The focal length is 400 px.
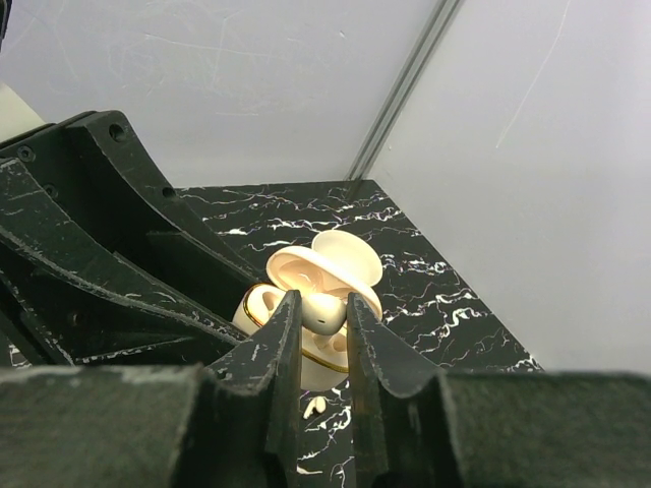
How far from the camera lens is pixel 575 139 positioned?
1.964 ft

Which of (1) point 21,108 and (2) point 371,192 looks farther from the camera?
(2) point 371,192

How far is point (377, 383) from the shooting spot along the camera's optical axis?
0.223 feet

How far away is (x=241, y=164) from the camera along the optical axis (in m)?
0.736

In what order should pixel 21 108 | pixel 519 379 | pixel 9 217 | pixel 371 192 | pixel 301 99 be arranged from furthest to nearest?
pixel 371 192
pixel 301 99
pixel 21 108
pixel 9 217
pixel 519 379

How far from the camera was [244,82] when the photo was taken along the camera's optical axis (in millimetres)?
623

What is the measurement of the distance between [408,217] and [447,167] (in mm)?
143

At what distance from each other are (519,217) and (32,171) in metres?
0.695

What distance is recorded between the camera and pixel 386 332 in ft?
0.329

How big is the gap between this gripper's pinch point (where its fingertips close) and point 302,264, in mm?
21

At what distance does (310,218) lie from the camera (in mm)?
732

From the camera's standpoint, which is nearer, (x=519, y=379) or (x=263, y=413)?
(x=519, y=379)

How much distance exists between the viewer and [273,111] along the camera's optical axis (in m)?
0.690

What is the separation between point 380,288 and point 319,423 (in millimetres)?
271

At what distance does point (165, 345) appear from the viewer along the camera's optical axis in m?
0.152

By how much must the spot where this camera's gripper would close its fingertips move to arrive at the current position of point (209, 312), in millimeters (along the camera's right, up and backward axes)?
(-44, -5, -2)

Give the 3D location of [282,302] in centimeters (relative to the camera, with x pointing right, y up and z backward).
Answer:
(-1.5, -1.8, -13.1)

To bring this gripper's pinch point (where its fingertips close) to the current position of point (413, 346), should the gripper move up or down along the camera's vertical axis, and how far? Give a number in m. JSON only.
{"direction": "down", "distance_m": 0.129}

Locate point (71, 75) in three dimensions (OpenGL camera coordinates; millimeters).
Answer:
(-321, 215, -491)

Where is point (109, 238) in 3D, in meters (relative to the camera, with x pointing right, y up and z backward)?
(-0.095, 0.004, -0.171)

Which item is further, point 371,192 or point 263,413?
point 371,192

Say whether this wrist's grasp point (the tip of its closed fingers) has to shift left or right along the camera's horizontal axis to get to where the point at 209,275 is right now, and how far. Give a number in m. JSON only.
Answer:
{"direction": "left", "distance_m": 0.051}

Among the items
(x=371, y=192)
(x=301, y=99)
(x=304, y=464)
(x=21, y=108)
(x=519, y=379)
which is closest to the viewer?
(x=519, y=379)

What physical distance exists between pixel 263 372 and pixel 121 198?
0.403ft

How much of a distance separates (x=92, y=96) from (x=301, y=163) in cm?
39.5

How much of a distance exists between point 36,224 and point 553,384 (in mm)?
147

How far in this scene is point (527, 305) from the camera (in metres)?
0.699
